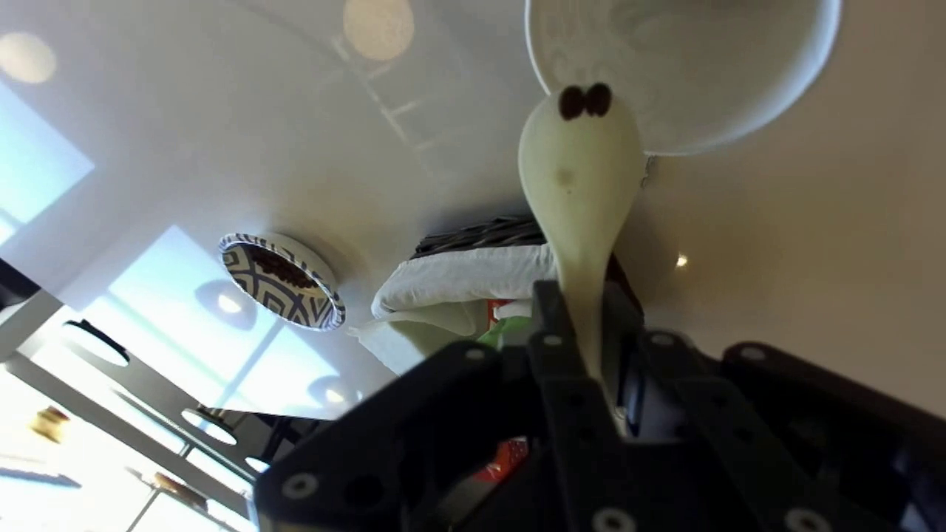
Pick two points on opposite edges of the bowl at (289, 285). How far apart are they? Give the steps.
Real span ≈ 14.6 cm
Opposite edges: (223, 236), (345, 314)
Apparent span = √((345 − 223)² + (314 − 236)²) = 145 px
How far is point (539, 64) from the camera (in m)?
0.189
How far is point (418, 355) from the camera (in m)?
0.423
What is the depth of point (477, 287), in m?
0.343
